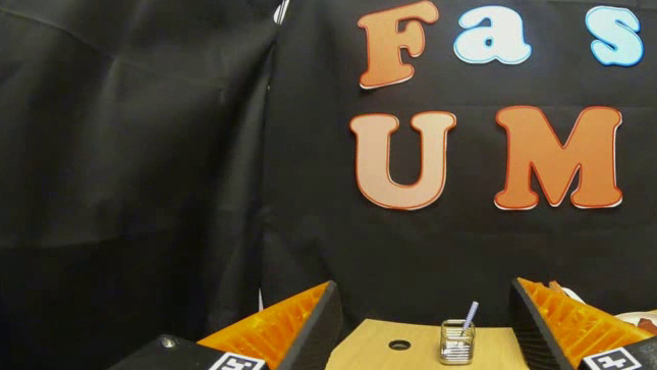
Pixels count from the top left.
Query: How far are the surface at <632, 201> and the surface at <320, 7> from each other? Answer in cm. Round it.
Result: About 126 cm
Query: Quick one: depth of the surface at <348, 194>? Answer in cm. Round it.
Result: About 94 cm
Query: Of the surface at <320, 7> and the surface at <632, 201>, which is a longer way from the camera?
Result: The surface at <320, 7>
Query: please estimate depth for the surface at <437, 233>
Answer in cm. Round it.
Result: About 83 cm
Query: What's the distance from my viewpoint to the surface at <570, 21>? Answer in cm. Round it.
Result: About 70 cm
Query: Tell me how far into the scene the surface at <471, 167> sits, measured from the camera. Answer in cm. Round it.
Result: About 80 cm
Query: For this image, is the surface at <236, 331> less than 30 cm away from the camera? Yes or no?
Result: Yes
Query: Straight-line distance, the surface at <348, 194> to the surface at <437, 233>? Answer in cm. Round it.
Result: About 27 cm
